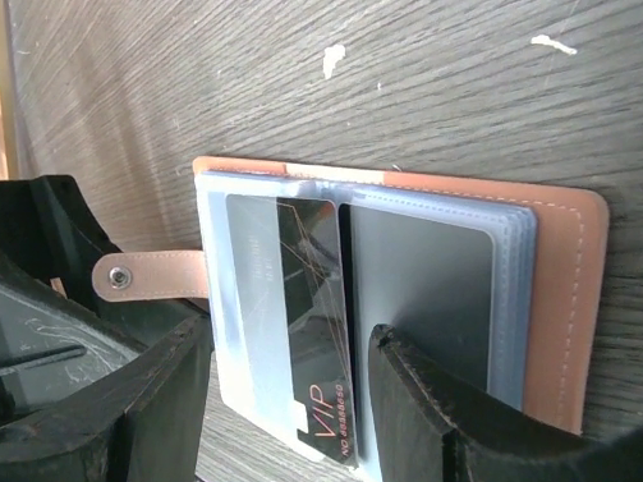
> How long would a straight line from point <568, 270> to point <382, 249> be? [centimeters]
4.5 cm
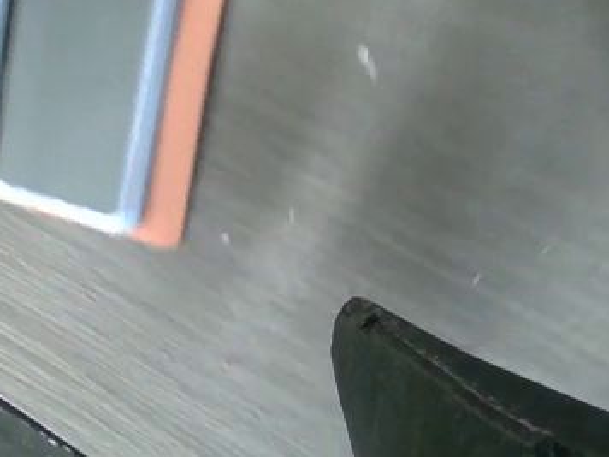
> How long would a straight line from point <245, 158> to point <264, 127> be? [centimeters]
1.2 cm
